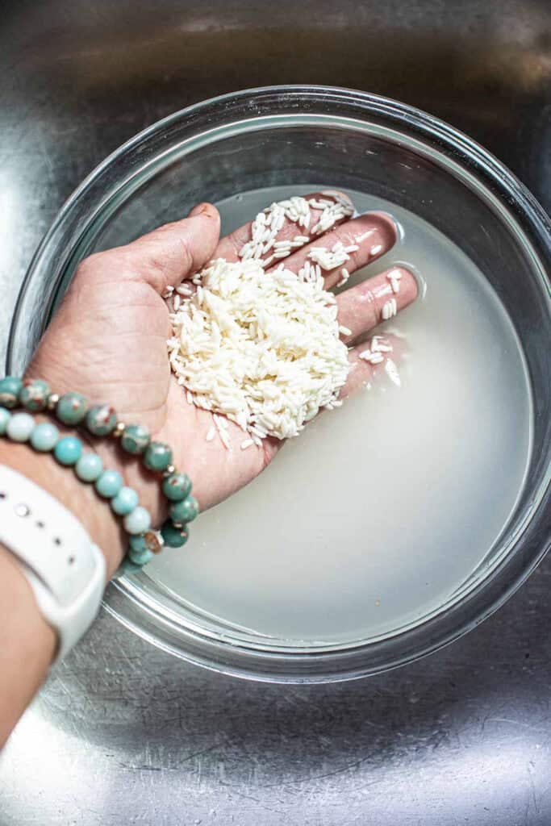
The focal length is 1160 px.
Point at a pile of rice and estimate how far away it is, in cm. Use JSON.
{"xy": [260, 346], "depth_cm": 52.8}
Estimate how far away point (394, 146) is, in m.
0.579
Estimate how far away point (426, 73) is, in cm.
59.0
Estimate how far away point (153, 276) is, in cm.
50.8
